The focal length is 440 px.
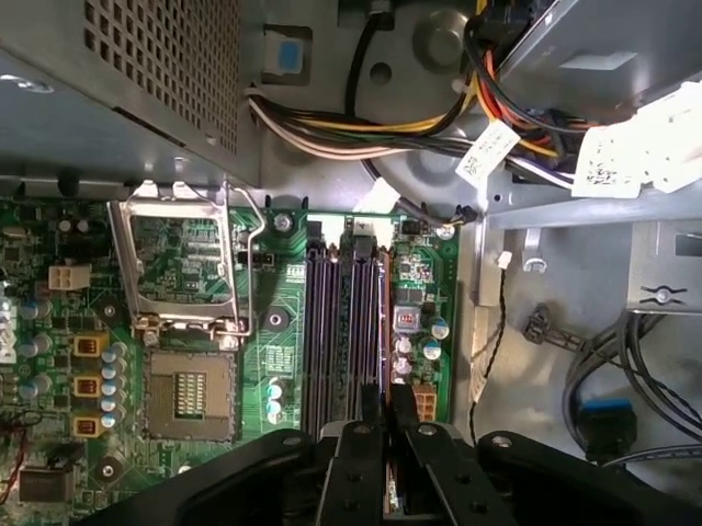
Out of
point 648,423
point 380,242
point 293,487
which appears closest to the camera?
point 293,487

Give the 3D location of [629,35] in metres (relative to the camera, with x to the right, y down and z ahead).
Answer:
(0.075, -0.063, 0.116)

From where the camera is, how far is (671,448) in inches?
6.43

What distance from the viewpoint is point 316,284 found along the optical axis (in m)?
0.190

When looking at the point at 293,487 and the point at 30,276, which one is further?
the point at 30,276

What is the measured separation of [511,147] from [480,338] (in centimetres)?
9.2

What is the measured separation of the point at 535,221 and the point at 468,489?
0.094 metres

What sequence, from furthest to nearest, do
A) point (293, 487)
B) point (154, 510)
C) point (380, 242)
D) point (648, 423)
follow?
1. point (648, 423)
2. point (380, 242)
3. point (293, 487)
4. point (154, 510)

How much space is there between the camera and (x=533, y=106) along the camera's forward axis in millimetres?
176

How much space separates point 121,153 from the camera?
120mm

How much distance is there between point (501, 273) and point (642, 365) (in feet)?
0.229

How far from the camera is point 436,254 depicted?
0.195 meters

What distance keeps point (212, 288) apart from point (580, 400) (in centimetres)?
18.6

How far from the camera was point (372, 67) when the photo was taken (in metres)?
0.198

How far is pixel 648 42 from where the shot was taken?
11.9 centimetres

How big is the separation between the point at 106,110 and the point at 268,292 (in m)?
0.125

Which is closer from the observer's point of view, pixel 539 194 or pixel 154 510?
pixel 154 510

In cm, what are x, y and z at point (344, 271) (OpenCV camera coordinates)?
(-0.3, 0.2, 18.8)

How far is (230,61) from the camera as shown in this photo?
5.82 inches

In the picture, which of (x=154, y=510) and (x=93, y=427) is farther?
(x=93, y=427)

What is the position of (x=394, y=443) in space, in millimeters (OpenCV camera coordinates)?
(12, 51, 126)

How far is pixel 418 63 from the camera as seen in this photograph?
0.651ft

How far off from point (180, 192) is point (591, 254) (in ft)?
0.625
